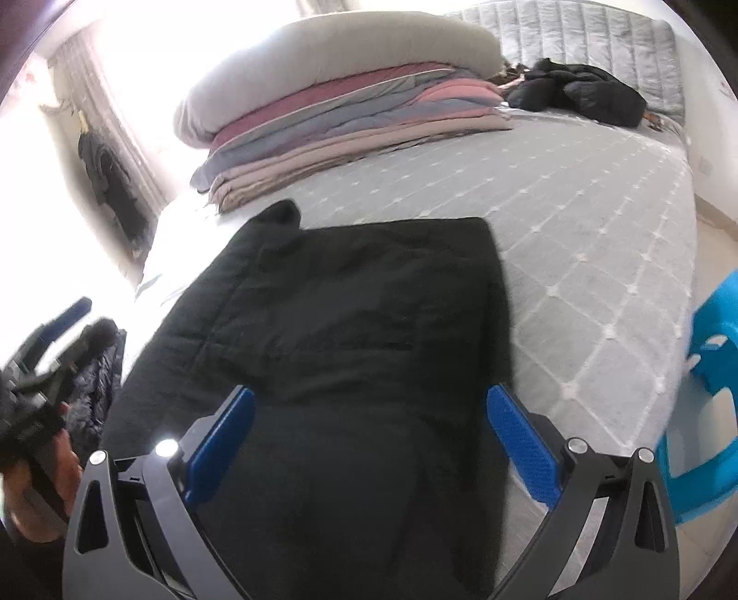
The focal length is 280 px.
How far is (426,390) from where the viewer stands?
0.490 feet

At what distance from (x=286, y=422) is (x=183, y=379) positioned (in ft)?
0.327

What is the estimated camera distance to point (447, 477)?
0.392ft

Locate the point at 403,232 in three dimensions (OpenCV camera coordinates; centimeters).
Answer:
(2.9, -6.9, 25.0)

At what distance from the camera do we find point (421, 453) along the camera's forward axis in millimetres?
127

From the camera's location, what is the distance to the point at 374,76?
538 millimetres

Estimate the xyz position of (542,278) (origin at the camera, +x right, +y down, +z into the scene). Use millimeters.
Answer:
(171, -31, 246)

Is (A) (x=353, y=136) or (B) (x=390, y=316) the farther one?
(A) (x=353, y=136)

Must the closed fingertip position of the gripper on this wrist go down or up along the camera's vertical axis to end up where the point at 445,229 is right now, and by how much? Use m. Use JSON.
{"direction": "up", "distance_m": 0.110}

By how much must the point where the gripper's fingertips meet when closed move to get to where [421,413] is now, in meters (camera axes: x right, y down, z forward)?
(0.026, 0.018, 0.012)

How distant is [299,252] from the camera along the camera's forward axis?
0.240 m

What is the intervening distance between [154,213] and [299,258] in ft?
7.515

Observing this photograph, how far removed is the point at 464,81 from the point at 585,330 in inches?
27.77

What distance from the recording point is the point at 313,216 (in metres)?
0.479

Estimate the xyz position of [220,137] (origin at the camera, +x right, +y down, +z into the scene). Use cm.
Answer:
(-41.8, -47.4, 60.2)

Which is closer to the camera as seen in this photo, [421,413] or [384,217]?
[421,413]

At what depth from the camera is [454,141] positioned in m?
0.589

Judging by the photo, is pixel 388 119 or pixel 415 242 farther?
pixel 388 119

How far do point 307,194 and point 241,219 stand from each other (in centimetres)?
18.6

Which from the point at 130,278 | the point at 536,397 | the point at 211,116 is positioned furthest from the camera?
the point at 130,278

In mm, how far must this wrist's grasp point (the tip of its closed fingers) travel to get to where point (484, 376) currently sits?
70

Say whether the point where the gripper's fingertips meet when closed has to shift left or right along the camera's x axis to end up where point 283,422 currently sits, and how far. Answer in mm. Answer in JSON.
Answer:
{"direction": "left", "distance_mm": 52}

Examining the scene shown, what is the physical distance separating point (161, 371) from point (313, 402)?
0.466 feet

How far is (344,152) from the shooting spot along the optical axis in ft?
2.097

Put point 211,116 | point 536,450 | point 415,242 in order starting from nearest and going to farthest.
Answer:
point 536,450 < point 415,242 < point 211,116

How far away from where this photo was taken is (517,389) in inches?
7.17

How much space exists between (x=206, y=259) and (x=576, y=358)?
2.056 ft
